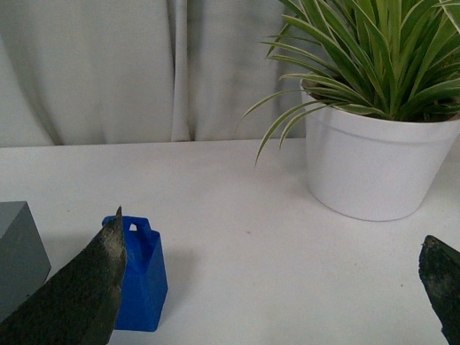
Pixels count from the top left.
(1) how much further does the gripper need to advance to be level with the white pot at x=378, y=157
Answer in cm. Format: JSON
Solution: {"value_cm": 22.9}
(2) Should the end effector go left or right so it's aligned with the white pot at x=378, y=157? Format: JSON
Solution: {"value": "right"}
